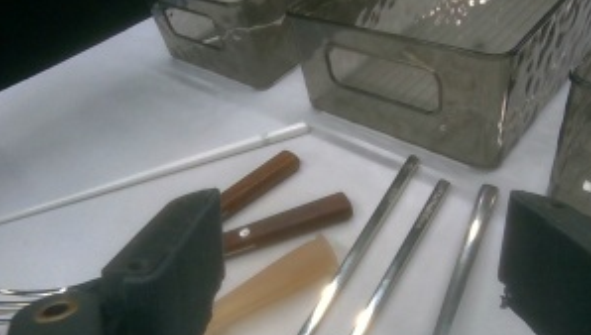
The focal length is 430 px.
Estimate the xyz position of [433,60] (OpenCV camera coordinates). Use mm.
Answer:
(72, -56, 224)

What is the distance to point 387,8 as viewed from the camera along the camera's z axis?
36.6 cm

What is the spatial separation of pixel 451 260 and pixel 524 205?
13.4 centimetres

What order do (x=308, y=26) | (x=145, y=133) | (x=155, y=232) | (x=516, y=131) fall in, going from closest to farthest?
(x=155, y=232) → (x=516, y=131) → (x=308, y=26) → (x=145, y=133)

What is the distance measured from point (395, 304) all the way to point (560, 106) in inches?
7.17

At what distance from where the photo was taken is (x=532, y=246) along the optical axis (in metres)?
0.084

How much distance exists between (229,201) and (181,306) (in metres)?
0.195

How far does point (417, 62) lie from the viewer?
23.2 centimetres

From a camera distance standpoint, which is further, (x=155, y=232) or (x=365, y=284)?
(x=365, y=284)

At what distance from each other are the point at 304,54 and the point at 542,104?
16.0 cm

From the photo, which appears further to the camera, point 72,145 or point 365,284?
point 72,145

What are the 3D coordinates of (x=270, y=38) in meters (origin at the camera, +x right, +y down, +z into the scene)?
(-0.019, -0.104, 0.355)

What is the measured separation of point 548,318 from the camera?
0.260 ft

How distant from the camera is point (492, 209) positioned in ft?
0.746

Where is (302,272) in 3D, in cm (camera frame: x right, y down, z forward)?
(0.4, 5.3, 21.6)

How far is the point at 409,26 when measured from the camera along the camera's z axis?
1.295ft

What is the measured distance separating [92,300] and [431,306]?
166mm

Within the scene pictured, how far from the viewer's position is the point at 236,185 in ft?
0.909

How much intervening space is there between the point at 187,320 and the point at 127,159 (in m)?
0.288

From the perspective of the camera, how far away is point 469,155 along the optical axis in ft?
0.812

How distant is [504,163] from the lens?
0.821 feet

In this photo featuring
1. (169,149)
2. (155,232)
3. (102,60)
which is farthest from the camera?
(102,60)

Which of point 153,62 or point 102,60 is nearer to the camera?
point 153,62
